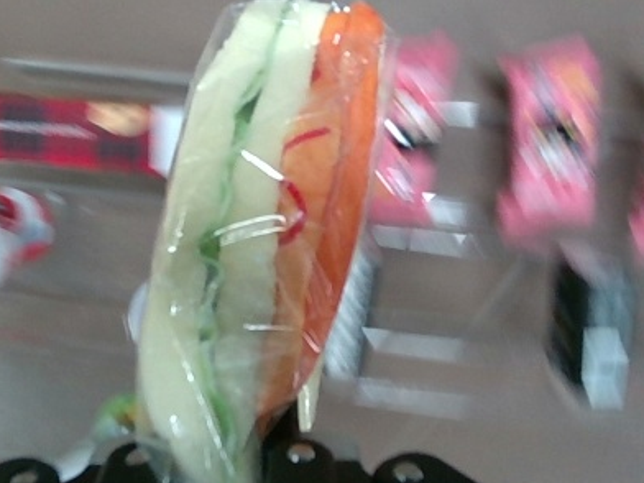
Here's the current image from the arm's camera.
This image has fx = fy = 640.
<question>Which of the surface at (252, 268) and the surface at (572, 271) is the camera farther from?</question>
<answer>surface at (572, 271)</answer>
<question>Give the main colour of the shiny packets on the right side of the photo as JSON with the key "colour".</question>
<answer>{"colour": "pink"}</answer>
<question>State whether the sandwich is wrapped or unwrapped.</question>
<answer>The sandwich is wrapped in clear plastic.</answer>
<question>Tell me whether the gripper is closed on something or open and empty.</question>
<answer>Closed on the sandwich</answer>
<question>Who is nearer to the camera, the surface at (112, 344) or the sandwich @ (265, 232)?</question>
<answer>sandwich @ (265, 232)</answer>
